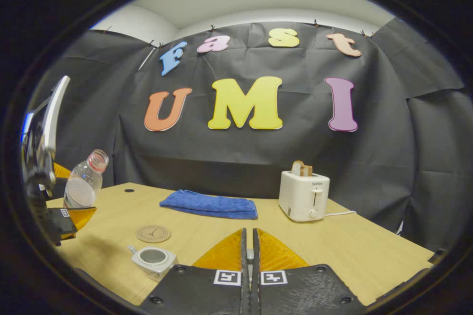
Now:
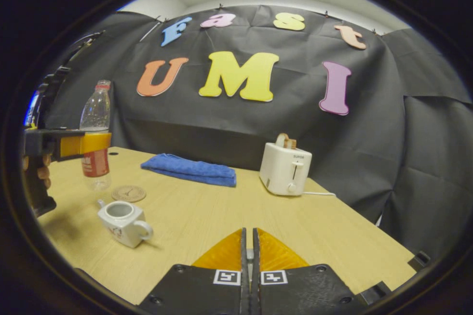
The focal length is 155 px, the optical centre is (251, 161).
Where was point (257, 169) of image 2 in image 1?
[276, 197]
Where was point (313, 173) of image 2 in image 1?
[332, 194]
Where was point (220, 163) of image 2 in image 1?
[238, 195]
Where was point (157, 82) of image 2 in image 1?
[164, 116]
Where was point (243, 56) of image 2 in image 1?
[246, 83]
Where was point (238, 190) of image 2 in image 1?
[260, 221]
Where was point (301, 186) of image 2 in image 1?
[322, 210]
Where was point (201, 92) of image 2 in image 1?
[211, 125]
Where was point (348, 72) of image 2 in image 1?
[350, 85]
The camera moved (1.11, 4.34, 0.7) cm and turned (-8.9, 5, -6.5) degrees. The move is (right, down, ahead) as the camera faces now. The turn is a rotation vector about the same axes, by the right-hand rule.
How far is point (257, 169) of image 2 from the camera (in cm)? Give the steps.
Match in image 1: (276, 197)
Lens distortion: too large to triangulate
Estimated depth ≈ 71.1 cm
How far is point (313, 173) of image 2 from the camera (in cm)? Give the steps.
Match in image 1: (332, 194)
Lens distortion: too large to triangulate
Estimated depth ≈ 68.6 cm
